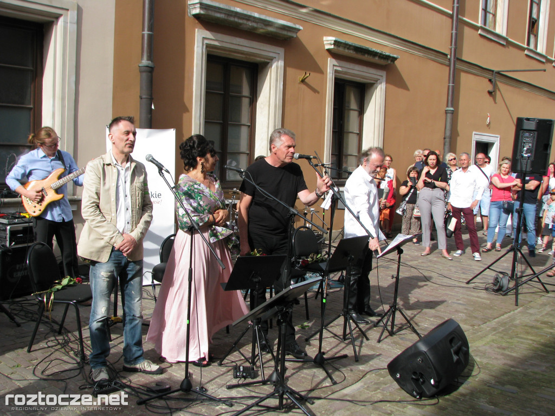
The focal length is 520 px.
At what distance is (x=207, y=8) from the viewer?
7902mm

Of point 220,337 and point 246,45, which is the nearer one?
point 220,337

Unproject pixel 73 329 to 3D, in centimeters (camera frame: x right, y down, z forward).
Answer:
(-203, 120, 515)

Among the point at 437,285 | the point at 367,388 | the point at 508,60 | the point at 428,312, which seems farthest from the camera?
the point at 508,60

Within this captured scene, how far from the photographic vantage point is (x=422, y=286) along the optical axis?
24.8 ft

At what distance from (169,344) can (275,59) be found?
248 inches

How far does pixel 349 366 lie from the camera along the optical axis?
452 centimetres

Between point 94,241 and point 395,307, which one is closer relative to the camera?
point 94,241

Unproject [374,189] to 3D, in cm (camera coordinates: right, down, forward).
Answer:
(108, -20, 580)

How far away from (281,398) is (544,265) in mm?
7539

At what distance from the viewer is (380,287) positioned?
7301 millimetres

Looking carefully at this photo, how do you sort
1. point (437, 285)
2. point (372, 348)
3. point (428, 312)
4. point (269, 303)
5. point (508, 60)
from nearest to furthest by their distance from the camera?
point (269, 303)
point (372, 348)
point (428, 312)
point (437, 285)
point (508, 60)

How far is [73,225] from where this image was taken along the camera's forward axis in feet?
21.6

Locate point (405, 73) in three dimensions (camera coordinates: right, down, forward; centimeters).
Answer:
(304, -320, 1230)

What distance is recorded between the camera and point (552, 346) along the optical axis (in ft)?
17.2

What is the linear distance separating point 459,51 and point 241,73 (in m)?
7.57

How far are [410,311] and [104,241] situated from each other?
12.8 feet

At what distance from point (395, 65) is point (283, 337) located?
981 centimetres

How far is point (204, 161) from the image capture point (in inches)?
173

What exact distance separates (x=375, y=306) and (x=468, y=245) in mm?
5870

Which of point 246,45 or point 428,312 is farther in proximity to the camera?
point 246,45

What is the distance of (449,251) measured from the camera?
34.2 ft

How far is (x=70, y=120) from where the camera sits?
667 centimetres
